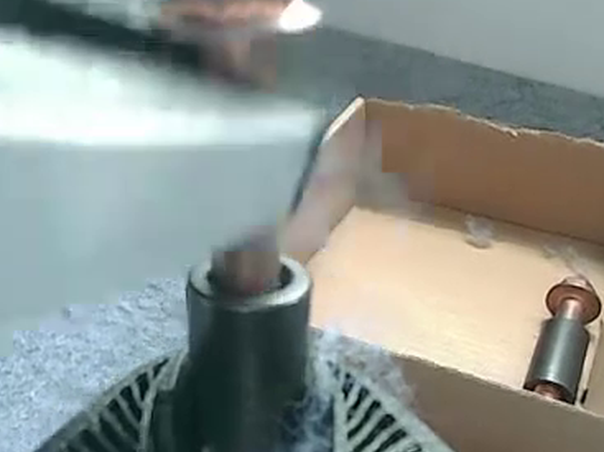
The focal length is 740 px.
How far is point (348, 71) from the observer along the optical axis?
51.2 cm

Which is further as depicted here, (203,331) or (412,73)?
(412,73)

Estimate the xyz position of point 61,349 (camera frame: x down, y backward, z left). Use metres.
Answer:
(0.050, -0.302, 0.098)

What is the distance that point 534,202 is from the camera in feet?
1.126

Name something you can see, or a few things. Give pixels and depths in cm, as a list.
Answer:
- sleeve (246, 326): 10.3 cm

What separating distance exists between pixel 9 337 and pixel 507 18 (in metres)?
0.358

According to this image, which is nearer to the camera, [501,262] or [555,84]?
[501,262]

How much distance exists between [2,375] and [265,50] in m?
0.241

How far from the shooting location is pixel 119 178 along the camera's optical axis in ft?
0.244

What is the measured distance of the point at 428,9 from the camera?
51.6cm

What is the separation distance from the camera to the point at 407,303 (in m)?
0.312

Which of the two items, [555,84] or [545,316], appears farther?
[555,84]

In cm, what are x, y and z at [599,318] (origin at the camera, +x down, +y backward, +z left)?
(3.7, -29.9, -11.9)

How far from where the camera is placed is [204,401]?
0.111 metres

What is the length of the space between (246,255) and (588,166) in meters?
0.258

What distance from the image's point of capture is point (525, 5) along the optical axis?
0.471 metres

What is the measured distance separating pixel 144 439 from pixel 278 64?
0.175 feet

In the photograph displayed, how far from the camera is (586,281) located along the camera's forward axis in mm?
292
